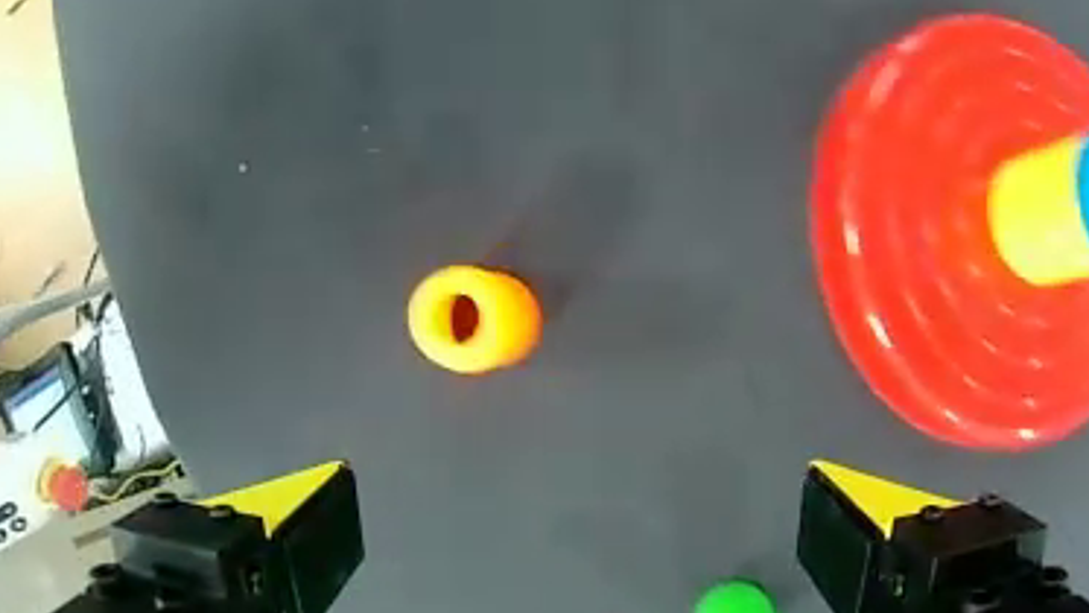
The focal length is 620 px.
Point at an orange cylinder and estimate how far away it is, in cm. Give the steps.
Position in the image: (471, 313)
Edges: (475, 267), (475, 372)
Span in the image = 372 - 267 = 105 px
True span: about 2.7 cm
Depth = focal length * true span / span in the image = 620 * 2.7 / 105 = 15.9 cm
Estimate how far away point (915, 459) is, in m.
0.198
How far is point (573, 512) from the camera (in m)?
0.202
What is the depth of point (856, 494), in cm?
9.0
